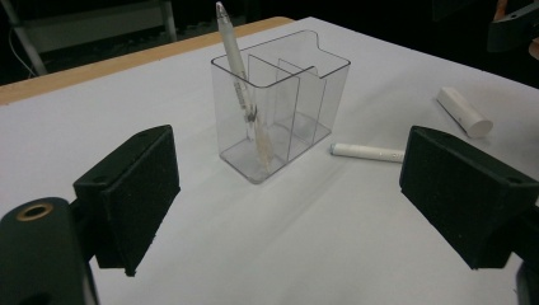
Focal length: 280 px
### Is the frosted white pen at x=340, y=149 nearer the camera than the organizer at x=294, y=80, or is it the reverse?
The organizer

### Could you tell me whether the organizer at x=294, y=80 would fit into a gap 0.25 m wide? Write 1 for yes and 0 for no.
1

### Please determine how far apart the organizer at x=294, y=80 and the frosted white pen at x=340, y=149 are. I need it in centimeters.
About 11.0 cm

